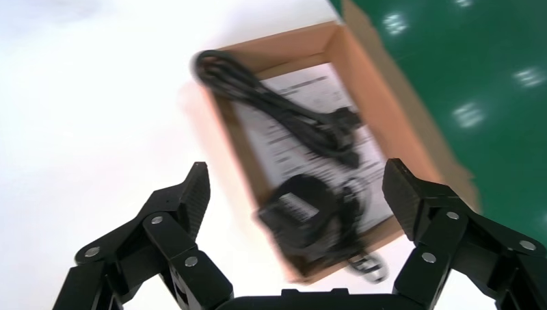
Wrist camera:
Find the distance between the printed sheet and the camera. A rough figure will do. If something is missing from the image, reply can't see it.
39 centimetres
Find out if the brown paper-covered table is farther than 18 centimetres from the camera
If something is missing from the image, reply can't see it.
can't see it
